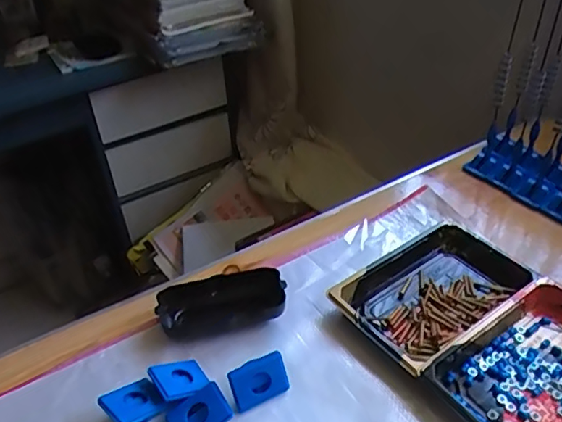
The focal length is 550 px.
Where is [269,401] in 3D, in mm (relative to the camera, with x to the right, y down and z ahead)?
(-9, 148, 423)

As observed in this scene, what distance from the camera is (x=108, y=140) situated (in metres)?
1.17

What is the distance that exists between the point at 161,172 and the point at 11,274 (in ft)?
2.16

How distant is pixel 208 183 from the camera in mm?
1327

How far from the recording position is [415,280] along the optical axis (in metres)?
0.52

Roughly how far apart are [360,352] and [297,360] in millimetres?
53

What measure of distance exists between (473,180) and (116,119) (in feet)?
2.53

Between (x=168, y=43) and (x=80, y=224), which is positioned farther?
(x=80, y=224)

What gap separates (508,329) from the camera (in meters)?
0.46

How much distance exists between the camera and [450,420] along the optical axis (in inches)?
15.76

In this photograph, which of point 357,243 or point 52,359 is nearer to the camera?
point 52,359

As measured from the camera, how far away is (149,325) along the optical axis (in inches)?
19.08

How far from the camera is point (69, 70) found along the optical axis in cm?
109.6

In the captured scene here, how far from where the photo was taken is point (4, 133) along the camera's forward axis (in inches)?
40.44

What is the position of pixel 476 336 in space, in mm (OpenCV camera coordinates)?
(156, 100, 434)

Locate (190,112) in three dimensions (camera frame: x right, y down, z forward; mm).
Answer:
(-207, -225, 1251)

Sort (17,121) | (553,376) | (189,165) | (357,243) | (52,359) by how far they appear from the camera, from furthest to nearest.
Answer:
1. (189,165)
2. (17,121)
3. (357,243)
4. (52,359)
5. (553,376)

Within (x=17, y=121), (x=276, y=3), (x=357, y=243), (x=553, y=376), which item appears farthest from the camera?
(x=276, y=3)

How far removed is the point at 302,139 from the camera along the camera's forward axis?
1326mm

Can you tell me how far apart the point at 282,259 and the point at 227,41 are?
0.70 metres

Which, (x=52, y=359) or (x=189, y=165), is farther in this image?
(x=189, y=165)

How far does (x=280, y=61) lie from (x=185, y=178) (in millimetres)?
359

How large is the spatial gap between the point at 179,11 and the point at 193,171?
0.39 meters
